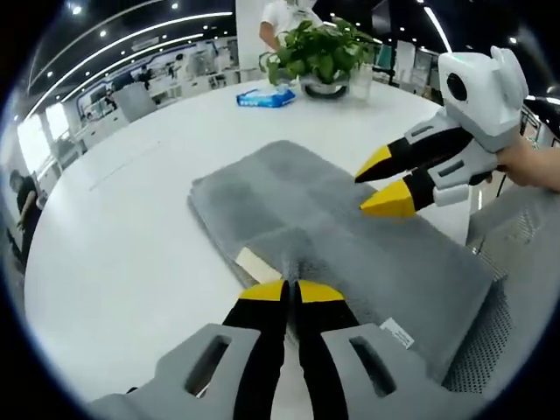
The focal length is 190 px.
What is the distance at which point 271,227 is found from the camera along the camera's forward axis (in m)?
0.168

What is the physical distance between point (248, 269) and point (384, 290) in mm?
110

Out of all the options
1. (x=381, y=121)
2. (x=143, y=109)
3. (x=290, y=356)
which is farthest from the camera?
(x=143, y=109)

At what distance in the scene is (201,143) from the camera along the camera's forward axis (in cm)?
33.7

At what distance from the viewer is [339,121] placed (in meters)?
0.400

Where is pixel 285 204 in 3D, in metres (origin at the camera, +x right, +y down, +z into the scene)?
(-0.002, 0.001, 0.189)

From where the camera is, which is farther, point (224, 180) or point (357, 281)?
point (224, 180)

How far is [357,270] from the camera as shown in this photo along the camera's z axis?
13.5 centimetres

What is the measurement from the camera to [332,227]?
6.55 inches

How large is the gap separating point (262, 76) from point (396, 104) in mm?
2734

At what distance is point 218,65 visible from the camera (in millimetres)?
2241

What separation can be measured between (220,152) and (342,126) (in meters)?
0.263

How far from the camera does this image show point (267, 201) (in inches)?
7.60

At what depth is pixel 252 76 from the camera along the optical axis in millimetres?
2651

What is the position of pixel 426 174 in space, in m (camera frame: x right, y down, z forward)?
(0.112, -0.023, 0.118)

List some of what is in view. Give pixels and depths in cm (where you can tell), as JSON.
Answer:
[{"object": "grey mesh chair", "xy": [516, 289]}, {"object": "potted plant", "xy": [325, 52], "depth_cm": 40.2}, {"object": "white round table", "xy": [122, 227]}, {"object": "blue tissue pack", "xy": [265, 97], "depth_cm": 47.6}, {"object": "grey folded towel", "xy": [342, 232], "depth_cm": 16.3}]

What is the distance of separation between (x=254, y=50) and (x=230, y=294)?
367.3cm

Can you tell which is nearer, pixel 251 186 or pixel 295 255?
pixel 295 255
